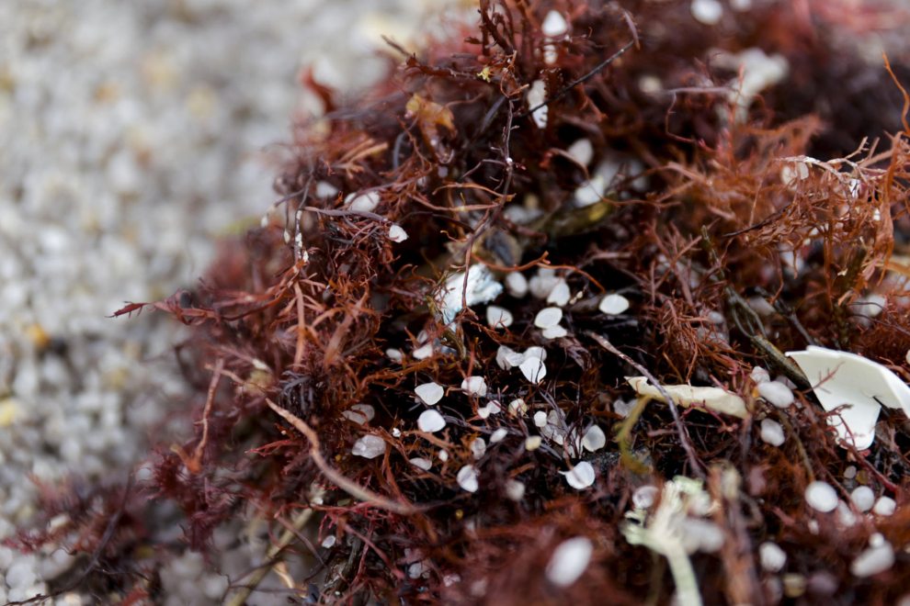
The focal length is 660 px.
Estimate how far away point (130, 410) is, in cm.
12.3
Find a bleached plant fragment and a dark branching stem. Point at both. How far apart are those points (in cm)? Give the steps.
Bleached plant fragment: pixel (693, 397), depth ≈ 9.0 cm
Dark branching stem: pixel (666, 397), depth ≈ 8.8 cm
Difference across the image ≈ 0.4 cm
Depth difference = 9.0 − 8.8 = 0.2 cm
Total distance = √(difference across the image² + depth difference²) = √(0.4² + 0.2²) = 0.4 cm
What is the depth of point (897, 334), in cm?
9.5
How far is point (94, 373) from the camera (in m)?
0.125
